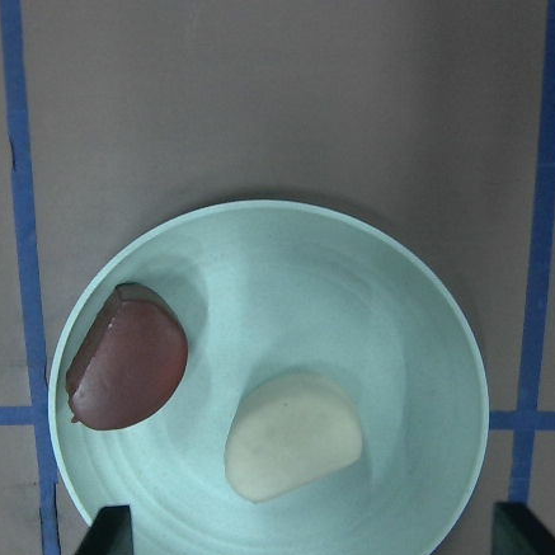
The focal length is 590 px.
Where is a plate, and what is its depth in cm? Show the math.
Position in the image: (277, 286)
Opposite edges: (50, 404), (487, 404)
Span in pixels = 487 - 50 = 437 px
Real span ≈ 19.6 cm
Depth = focal length · real span / span in pixels = 590 · 19.6 / 437 = 26.5 cm
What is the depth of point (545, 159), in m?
0.26
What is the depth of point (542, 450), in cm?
28.8
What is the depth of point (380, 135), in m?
0.26
